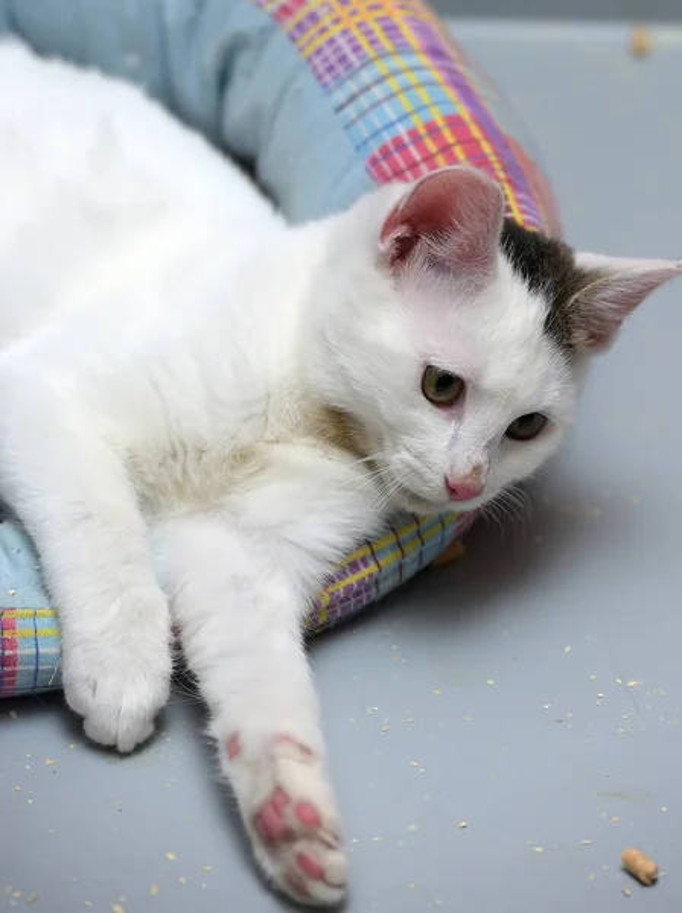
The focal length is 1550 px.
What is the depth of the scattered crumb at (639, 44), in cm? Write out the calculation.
Opposite edges: (641, 25), (641, 59)
Physical span: about 2.1 cm
Span in the image = 59 - 25 = 34 px
Distance from the camera = focal length * physical span / span in the image = 1550 * 2.1 / 34 = 95.7 cm
